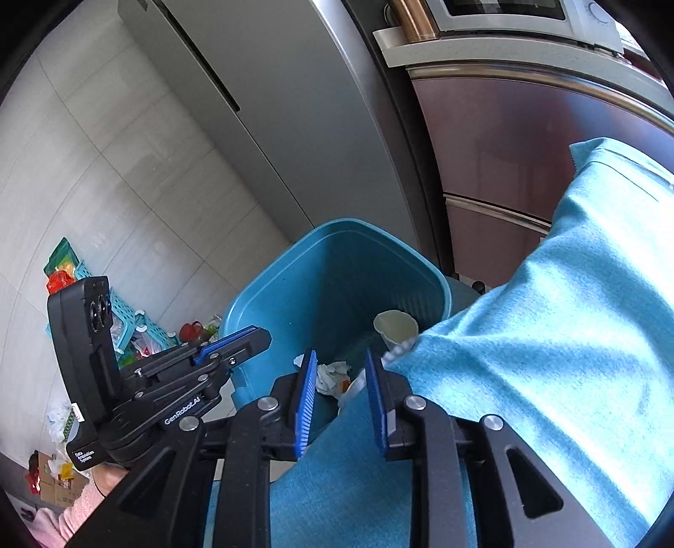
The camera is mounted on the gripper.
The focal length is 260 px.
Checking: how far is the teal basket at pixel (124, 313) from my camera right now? 84 centimeters.
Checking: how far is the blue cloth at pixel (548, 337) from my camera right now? 8 centimeters.
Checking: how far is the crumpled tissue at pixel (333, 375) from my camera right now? 37 centimeters.
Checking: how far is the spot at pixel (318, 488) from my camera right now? 9 centimeters.
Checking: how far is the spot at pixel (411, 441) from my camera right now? 7 centimeters.
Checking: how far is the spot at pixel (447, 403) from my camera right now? 9 centimeters.
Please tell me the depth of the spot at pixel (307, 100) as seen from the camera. 45 centimeters.
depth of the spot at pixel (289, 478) 10 centimeters.
